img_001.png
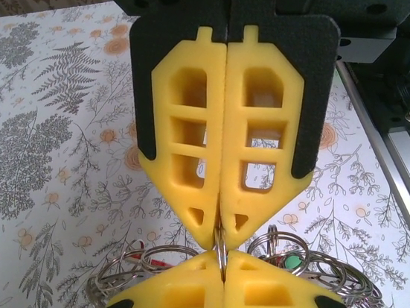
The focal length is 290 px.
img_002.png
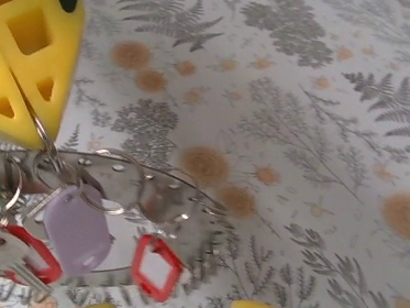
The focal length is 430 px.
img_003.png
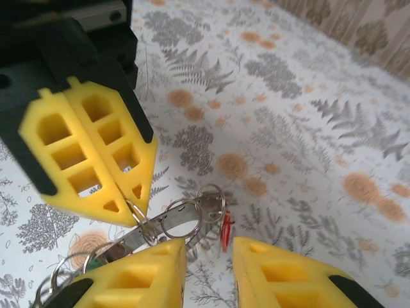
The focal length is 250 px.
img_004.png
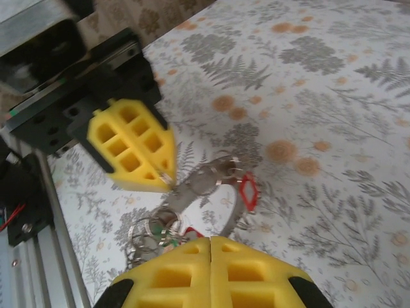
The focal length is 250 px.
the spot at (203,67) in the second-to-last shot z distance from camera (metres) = 0.456
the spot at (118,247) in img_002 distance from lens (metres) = 0.307
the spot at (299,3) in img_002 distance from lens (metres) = 0.516
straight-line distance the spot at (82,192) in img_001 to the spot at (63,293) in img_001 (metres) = 0.102
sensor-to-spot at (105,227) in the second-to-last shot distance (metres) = 0.278
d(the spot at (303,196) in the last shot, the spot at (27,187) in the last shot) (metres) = 0.436
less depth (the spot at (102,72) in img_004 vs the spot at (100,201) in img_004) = spot at (102,72) in img_004
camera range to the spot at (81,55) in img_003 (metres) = 0.102
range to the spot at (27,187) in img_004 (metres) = 0.419
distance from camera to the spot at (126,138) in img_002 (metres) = 0.367
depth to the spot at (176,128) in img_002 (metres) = 0.381
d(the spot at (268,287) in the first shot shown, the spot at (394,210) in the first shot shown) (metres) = 0.255
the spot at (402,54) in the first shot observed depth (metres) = 0.310
